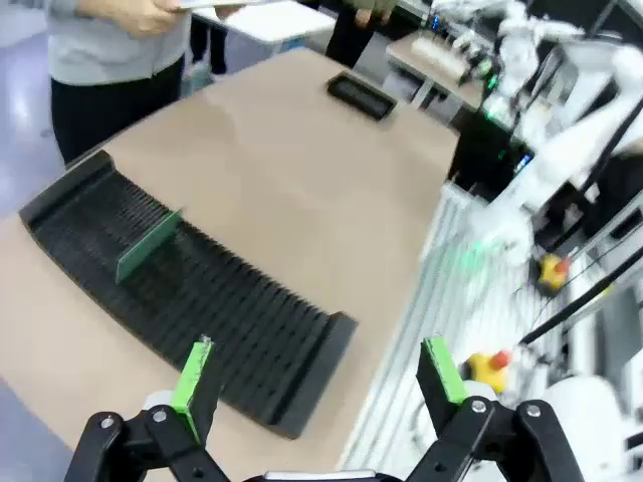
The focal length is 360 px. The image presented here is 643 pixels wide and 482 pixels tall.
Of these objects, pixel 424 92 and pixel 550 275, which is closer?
pixel 550 275

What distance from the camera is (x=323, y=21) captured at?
138.2cm

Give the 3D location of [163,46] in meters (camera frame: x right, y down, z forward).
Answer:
(-0.353, -0.448, 0.678)

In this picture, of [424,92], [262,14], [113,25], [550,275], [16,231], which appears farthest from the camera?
[424,92]

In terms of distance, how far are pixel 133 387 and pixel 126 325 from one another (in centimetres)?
7.5

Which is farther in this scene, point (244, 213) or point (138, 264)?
point (244, 213)

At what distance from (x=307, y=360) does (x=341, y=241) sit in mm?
243

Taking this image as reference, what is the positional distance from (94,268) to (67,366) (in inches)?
5.21

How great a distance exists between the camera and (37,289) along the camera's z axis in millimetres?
368

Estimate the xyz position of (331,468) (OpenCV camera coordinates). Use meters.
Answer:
(0.013, 0.273, 0.390)

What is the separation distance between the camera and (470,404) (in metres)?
0.093

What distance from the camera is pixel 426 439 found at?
23.23 inches

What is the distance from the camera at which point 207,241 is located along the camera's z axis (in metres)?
0.500

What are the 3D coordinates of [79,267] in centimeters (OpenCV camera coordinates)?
(-31.3, 2.7, 40.1)

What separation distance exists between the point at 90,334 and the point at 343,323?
0.322 meters

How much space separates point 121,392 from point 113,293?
12.4 cm

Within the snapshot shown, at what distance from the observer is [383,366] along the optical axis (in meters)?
0.674

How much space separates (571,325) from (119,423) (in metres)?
1.162

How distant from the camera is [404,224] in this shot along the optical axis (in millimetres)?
705

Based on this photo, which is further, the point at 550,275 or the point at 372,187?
the point at 550,275

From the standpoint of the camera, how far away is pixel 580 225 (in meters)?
2.129

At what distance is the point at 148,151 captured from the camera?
585mm

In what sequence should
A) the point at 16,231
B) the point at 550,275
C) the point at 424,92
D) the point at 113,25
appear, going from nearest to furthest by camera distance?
the point at 16,231
the point at 113,25
the point at 550,275
the point at 424,92
